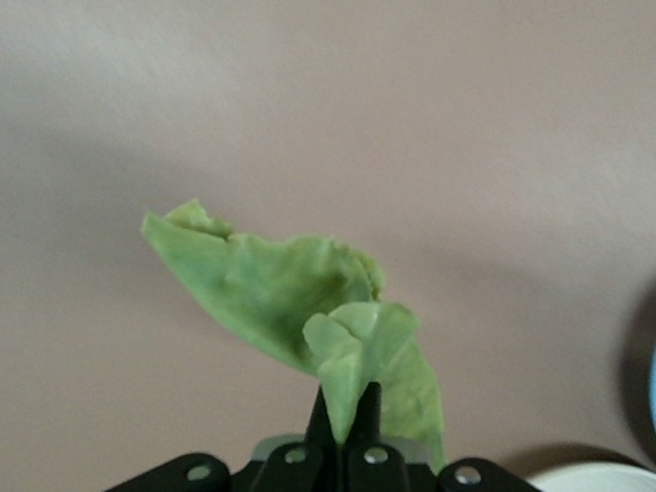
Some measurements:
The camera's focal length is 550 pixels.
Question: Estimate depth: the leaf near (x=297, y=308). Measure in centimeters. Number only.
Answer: 15.8

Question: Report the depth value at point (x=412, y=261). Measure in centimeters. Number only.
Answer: 36.6

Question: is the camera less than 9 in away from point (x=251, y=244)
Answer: yes

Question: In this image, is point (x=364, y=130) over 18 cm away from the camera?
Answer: yes

